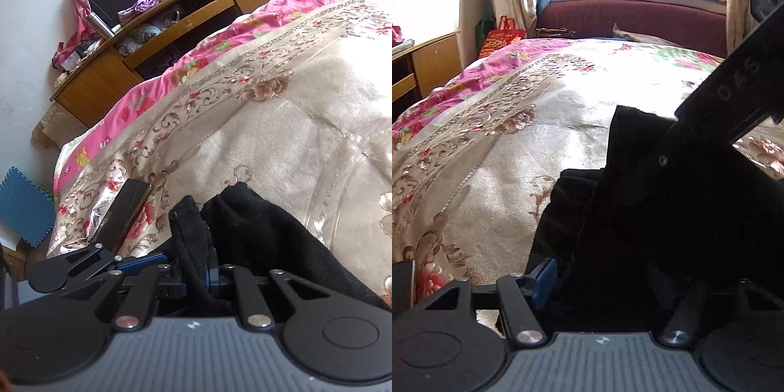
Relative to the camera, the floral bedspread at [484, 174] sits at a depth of 29 cm.
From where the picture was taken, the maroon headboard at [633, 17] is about 158 cm away.
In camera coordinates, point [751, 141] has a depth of 36 cm.
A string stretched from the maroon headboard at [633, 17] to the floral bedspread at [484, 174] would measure 197 cm.
